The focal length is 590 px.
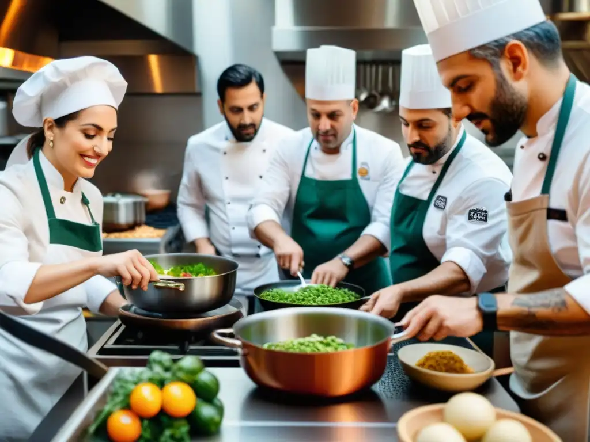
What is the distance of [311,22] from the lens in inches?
119

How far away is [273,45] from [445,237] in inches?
59.0

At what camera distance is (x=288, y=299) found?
1.75m

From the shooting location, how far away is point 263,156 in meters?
3.40

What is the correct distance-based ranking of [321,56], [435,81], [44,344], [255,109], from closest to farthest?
[44,344], [435,81], [321,56], [255,109]

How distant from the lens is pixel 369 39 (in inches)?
118

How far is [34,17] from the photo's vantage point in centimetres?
310

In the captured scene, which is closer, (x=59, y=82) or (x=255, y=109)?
(x=59, y=82)

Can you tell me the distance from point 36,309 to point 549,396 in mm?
1316

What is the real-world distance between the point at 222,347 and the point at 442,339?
59 cm

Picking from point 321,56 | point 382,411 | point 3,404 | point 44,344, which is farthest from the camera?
point 321,56

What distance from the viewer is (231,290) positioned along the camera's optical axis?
1.65 m

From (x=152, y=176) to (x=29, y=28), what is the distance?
140cm

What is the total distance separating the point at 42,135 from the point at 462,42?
49.8 inches

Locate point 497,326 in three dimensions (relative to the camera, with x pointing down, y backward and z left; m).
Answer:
(0.21, -1.20, -0.41)

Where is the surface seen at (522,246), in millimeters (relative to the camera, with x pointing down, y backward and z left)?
(60, -1435, -550)

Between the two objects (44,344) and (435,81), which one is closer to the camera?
(44,344)

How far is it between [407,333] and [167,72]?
10.5 feet

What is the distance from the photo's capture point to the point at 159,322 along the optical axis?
1557mm

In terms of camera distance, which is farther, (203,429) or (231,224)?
(231,224)

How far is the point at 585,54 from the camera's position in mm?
3250

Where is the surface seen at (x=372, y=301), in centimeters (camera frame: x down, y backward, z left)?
(22, -164, -21)

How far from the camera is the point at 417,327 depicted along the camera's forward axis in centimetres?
123
